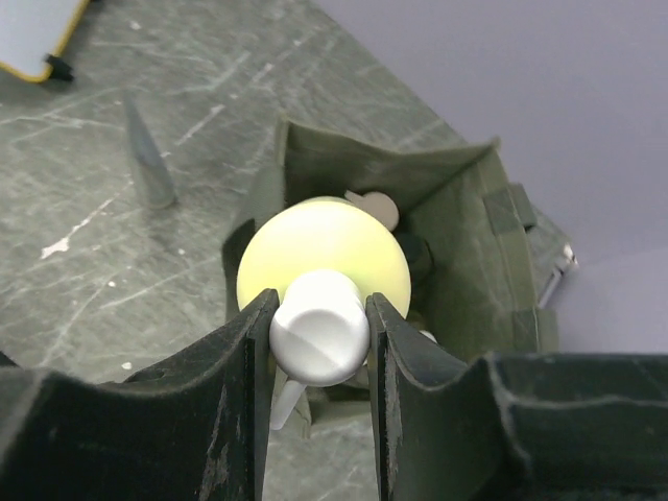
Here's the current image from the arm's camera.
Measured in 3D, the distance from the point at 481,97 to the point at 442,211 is 30.5 centimetres.
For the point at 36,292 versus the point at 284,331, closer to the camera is the point at 284,331.
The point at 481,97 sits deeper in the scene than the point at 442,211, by 19.8 centimetres.
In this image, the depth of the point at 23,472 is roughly 3.5 centimetres.
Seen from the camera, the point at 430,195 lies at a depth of 48.2 centimetres.
